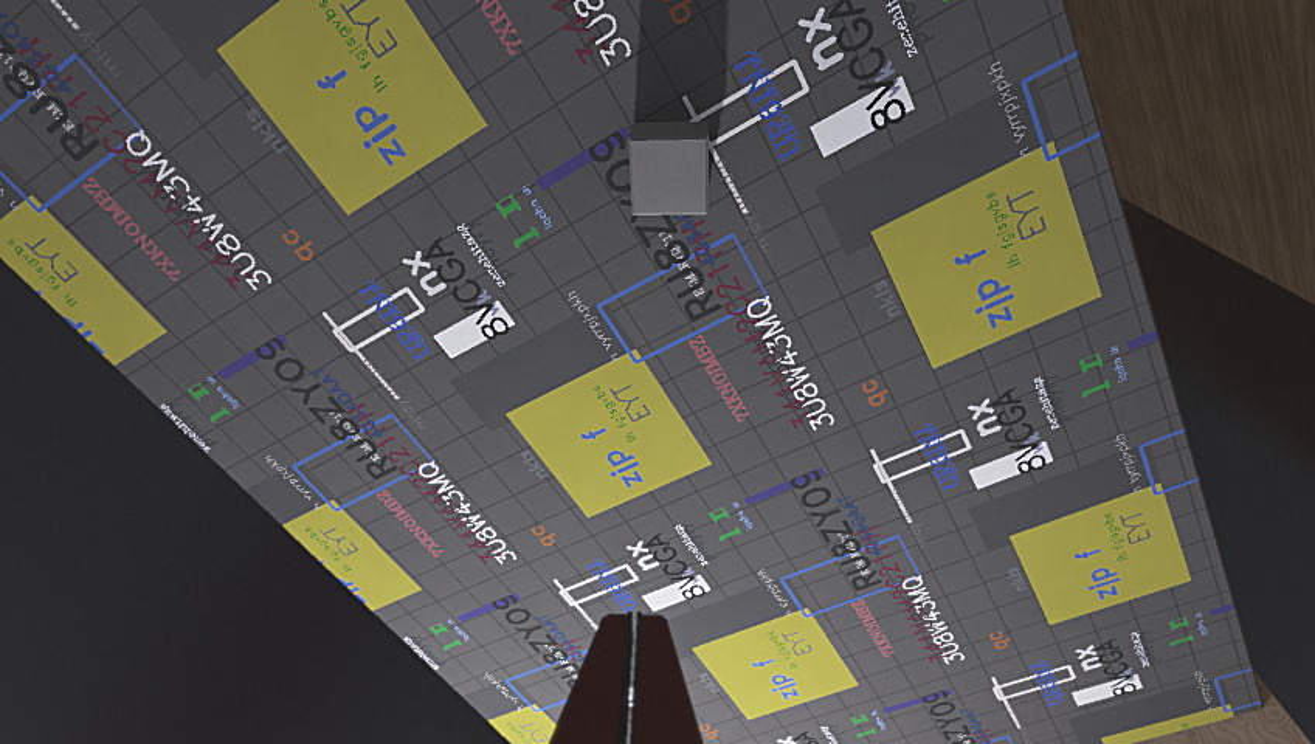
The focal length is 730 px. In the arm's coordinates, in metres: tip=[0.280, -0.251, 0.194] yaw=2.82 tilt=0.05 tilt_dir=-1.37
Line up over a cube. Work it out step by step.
Cube: pixel (669, 168)
Where the gripper would land: (673, 198)
Error right in the picture ≈ -0.003 m
Error up in the picture ≈ 0.014 m
Picture right, in the arm's axes = (cos(yaw), sin(yaw)) = (cos(2.82), sin(2.82)) = (-0.949, 0.316)
Picture up, in the arm's axes = (-sin(yaw), cos(yaw)) = (-0.316, -0.949)
Move = error right × picture right + error up × picture up = -0.003 × (-0.949, 0.316) + 0.014 × (-0.316, -0.949) = (-0.002, -0.014) m
Goal = tip + move = (0.280, -0.251) + (-0.002, -0.014) = (0.278, -0.265) m
Length of the move = √((-0.002)² + (-0.014)²) = 0.014 m
Lined up to begin with (within 0.02 m)? 0.014 < 0.02, so yes
